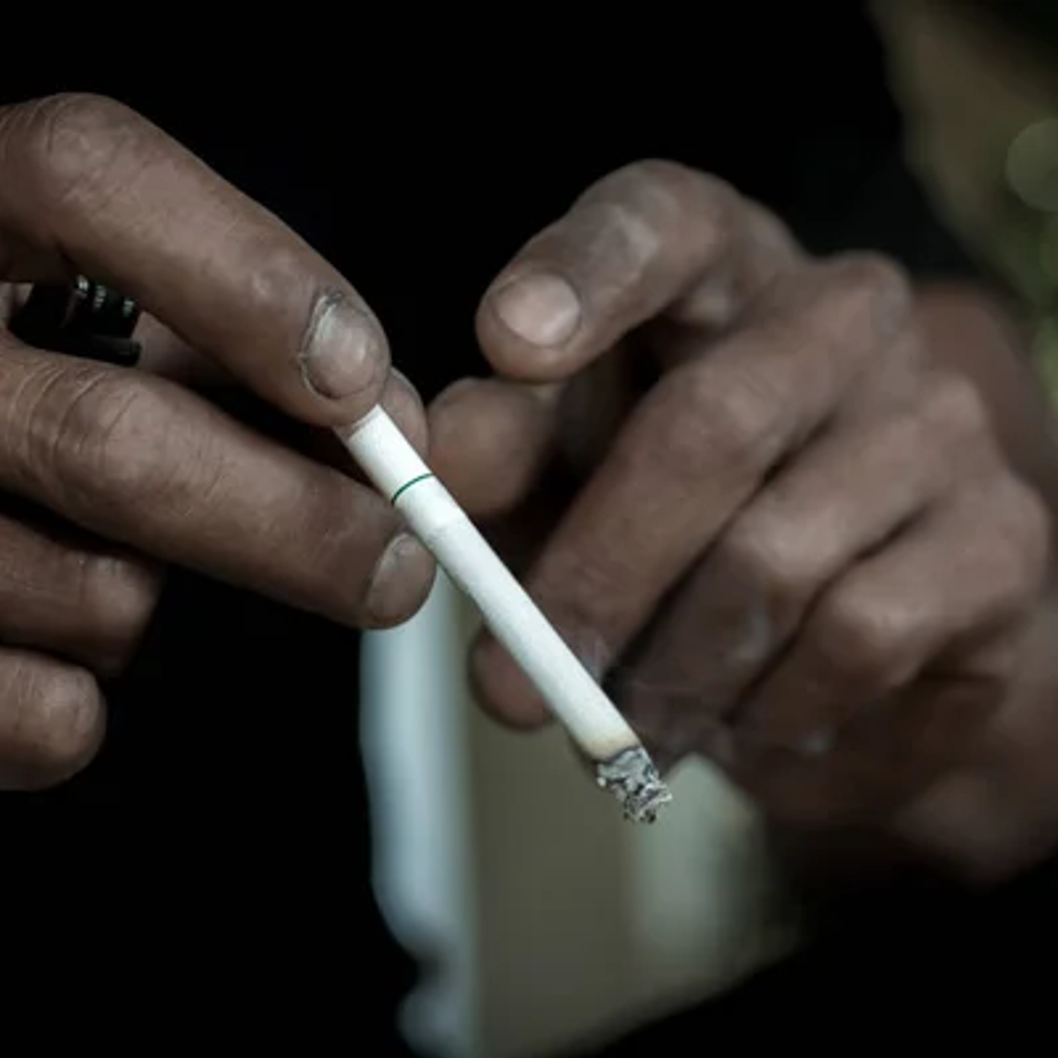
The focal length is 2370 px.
Q1. i need the depth for the spot at pixel (596, 535)
Answer in inches.
A1. 17.2 in.

Q2. Which is further off, the spot at pixel (554, 146) or the black lighter?
A2. The spot at pixel (554, 146).

Q3. For this image, is the white object in hand less than 6.8 in away from the camera? Return a boolean.
A3. False

Q4. Guess how far the spot at pixel (43, 19) is from the lens. Answer in inches.
A4. 14.2 in.

Q5. Kindly provide the distance between the white object in hand located at (490, 585) and the black lighter located at (80, 321). Answer in inches.
A5. 3.0 in.

Q6. The spot at pixel (138, 144) — depth? Answer in inches.
A6. 13.8 in.

